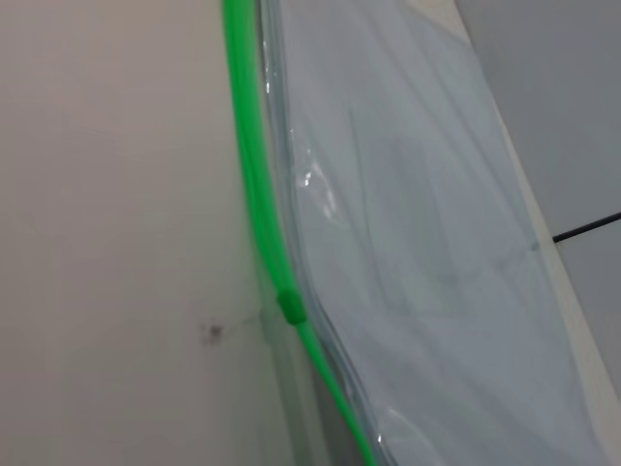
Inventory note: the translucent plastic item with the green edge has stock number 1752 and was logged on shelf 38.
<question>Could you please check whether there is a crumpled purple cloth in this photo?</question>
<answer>No, there is no crumpled purple cloth in view.</answer>
<question>Can you see whether the spot at pixel [20, 276] or the spot at pixel [549, 366] is farther from the camera?</question>
<answer>spot at pixel [549, 366]</answer>
<question>Depth reading at the point located at [248, 165]? In m, please. A rough figure will do. Number only.</question>
<answer>0.20</answer>
<question>Is the spot at pixel [589, 382] less than 0.5 m out from the lens?</question>
<answer>Yes</answer>
<question>From the camera, how far is the bag located at [408, 244]? In m, please. A rough figure will do. Number only.</question>
<answer>0.26</answer>
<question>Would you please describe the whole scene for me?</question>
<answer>A translucent, pale plastic pouch or bag lies on a light-coloured surface, with a bright green strip running along one edge. There is a small dark smudge on the pale surface, and grey panels with a dark line between them appear at the upper right. The picture is somewhat blurry.</answer>
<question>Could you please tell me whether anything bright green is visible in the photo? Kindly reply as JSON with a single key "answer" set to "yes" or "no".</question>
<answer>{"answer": "yes"}</answer>
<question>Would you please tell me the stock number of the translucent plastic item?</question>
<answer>The stock number of the translucent plastic item is 1752.</answer>
